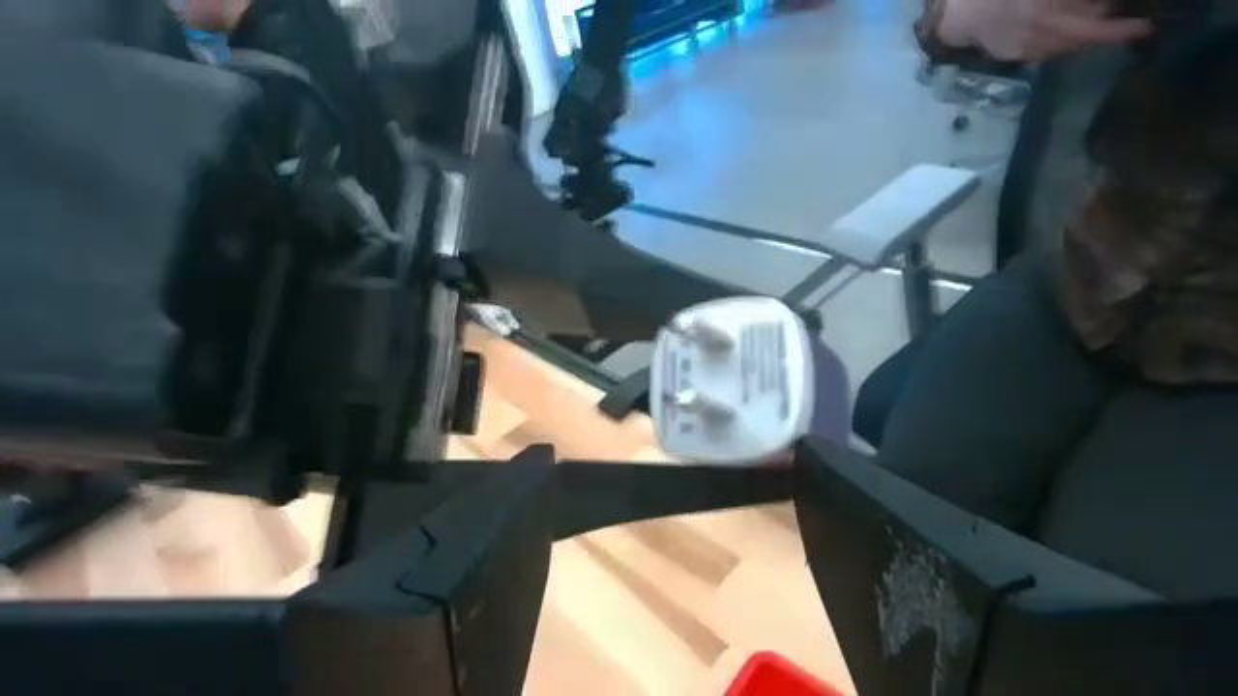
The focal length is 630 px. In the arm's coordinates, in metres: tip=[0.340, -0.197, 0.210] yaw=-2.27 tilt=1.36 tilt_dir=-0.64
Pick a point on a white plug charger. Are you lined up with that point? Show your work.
White plug charger: pixel (732, 395)
Going straight down, the gripper lands at: (697, 520)
Offset right in the picture ≈ 0.011 m
Offset up in the picture ≈ 0.008 m
Picture right, in the arm's axes = (cos(yaw), sin(yaw)) = (cos(-2.27), sin(-2.27)) = (-0.644, -0.765)
Picture up, in the arm's axes = (-sin(yaw), cos(yaw)) = (0.765, -0.644)
Move = offset right × picture right + offset up × picture up = 0.011 × (-0.644, -0.765) + 0.008 × (0.765, -0.644) = (-0.001, -0.014) m
Goal = tip + move = (0.340, -0.197) + (-0.001, -0.014) = (0.339, -0.211) m
Distance to move = √((-0.001)² + (-0.014)²) = 0.014 m
Lined up (within 0.02 m)? 0.014 < 0.02, so yes
